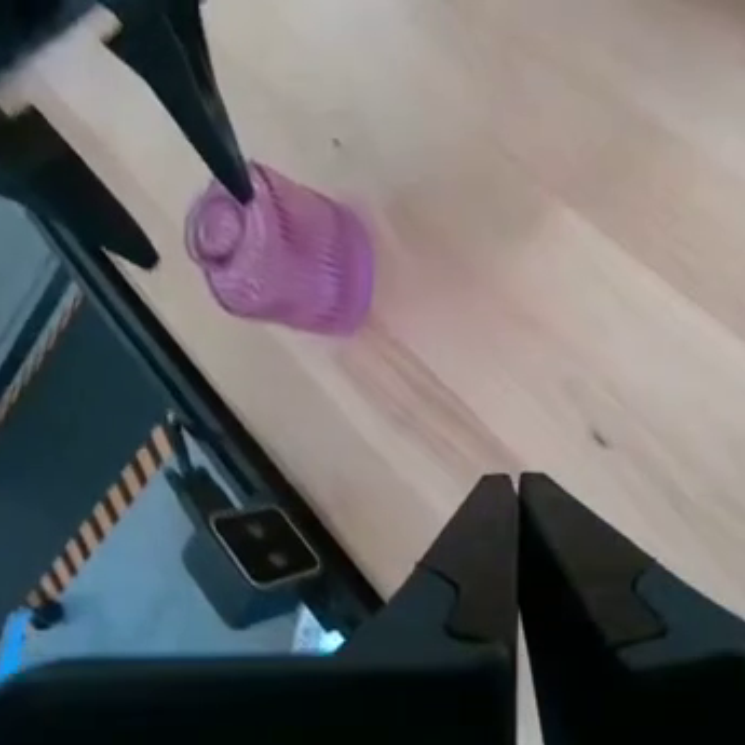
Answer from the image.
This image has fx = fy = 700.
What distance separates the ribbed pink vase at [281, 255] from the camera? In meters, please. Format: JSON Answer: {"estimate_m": 0.282}
